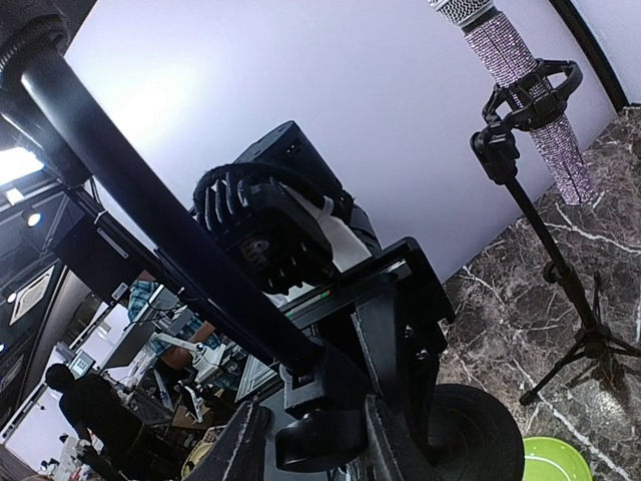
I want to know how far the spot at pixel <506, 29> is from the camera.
Around 0.196 meters.

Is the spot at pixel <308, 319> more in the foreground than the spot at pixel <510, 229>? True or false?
True.

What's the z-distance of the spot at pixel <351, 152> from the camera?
Around 0.608 meters.

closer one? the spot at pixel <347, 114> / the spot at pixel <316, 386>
The spot at pixel <316, 386>.

